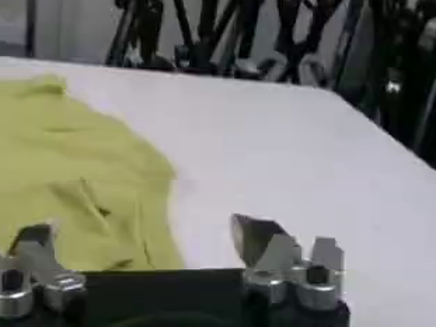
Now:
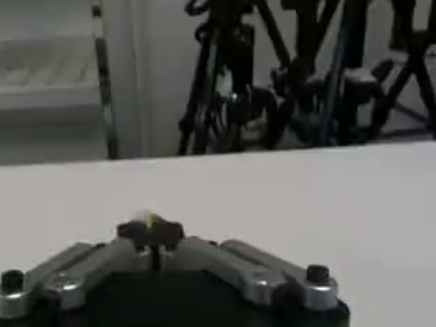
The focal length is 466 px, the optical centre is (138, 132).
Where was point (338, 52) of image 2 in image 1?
[232, 44]
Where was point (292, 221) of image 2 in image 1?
[151, 103]
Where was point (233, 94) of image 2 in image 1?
[140, 60]
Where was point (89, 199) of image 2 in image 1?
[6, 75]
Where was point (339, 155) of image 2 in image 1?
[198, 80]
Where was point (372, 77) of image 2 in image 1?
[257, 70]
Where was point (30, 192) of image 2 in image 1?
out of view
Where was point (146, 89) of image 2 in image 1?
[66, 54]
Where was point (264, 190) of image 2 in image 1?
[138, 87]
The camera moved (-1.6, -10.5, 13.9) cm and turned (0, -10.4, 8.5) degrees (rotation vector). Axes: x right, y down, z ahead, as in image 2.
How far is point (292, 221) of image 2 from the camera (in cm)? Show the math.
In image 1: (151, 103)
Lens distortion: small
With the camera's turn undone = (151, 103) rotated by (0, 10.4, -8.5) degrees = (232, 94)
Parallax in y = 94 − 221 = -127 px
Pixels from centre = 94 − 132 = -38 px
Depth = (focal length × move down − pixels from centre × move ahead) ÷ parallax = (466 × (-10.5) − (-38) × 13.9) ÷ (-127) = (-4893 − (-528.2)) ÷ (-127) = -4364.8 ÷ (-127) = 34.4 cm
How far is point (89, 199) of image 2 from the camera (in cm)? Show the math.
In image 1: (6, 75)
Lens distortion: small
With the camera's turn undone = (6, 75) rotated by (0, 10.4, -8.5) degrees = (87, 90)
Parallax in y = 90 − 199 = -109 px
Pixels from centre = 90 − 132 = -42 px
Depth = (focal length × move down − pixels from centre × move ahead) ÷ parallax = (466 × (-10.5) − (-42) × 13.9) ÷ (-109) = (-4893 − (-583.8)) ÷ (-109) = -4309.2 ÷ (-109) = 39.5 cm
